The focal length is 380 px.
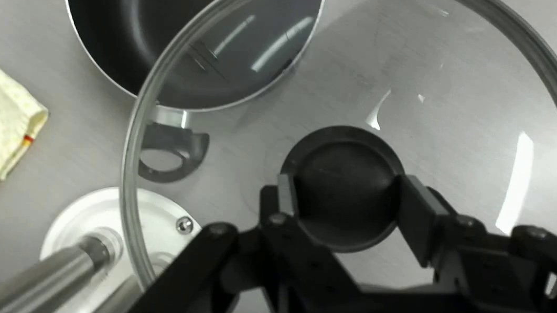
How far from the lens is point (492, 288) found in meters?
0.09

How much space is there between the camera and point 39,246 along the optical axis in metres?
0.51

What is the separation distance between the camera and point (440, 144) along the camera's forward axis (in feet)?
1.49

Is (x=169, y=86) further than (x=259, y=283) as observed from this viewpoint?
Yes

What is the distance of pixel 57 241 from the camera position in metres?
0.49

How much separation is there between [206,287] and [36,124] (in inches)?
19.47

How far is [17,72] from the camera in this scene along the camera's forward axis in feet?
1.61

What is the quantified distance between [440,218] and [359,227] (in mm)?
41

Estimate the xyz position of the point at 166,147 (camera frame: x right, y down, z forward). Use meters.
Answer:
(-0.069, -0.006, 0.237)

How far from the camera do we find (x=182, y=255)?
0.349 feet

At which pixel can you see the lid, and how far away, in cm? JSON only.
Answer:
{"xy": [467, 104], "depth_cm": 44.6}

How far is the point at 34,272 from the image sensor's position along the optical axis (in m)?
0.37

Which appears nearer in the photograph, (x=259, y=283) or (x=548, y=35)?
(x=259, y=283)

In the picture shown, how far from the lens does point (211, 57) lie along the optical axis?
0.23 meters

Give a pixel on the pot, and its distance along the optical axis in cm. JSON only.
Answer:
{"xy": [106, 14], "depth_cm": 42.9}

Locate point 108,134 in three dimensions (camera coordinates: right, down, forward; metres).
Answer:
(-0.217, -0.028, 0.490)

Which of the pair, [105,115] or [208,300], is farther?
[105,115]

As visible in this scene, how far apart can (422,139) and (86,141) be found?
419 millimetres

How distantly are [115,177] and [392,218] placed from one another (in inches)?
16.46
